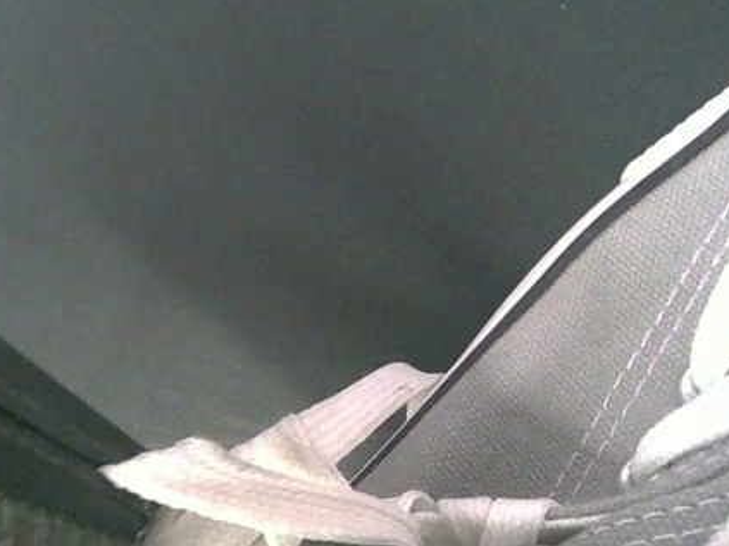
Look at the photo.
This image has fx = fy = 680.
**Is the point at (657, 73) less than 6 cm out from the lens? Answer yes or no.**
No.

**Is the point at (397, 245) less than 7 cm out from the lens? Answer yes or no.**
No.

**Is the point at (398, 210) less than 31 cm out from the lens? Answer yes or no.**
Yes.

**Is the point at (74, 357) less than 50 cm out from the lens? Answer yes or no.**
Yes.

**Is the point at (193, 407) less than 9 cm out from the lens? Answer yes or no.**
No.

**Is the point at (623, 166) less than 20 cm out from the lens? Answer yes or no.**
Yes.

